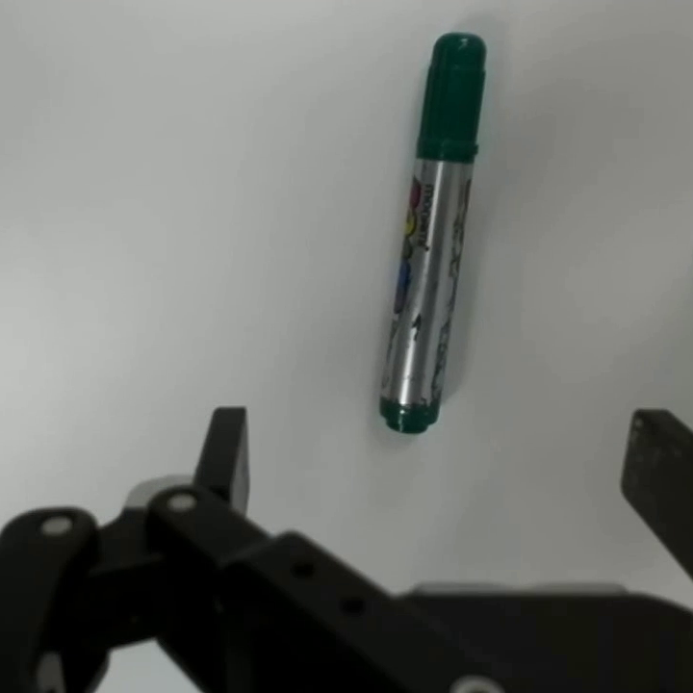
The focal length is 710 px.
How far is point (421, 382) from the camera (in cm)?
22.1
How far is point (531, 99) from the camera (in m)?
0.211
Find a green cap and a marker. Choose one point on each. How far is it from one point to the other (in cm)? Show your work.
Green cap: pixel (456, 68), depth ≈ 19.5 cm
Marker: pixel (414, 372), depth ≈ 22.0 cm
Offset across the image ≈ 8.5 cm
Depth offset = 22.0 - 19.5 = 2.5 cm
Distance = √(offset across the image² + depth offset²) = √(8.5² + 2.5²) = 8.9 cm
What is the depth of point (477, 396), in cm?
24.3
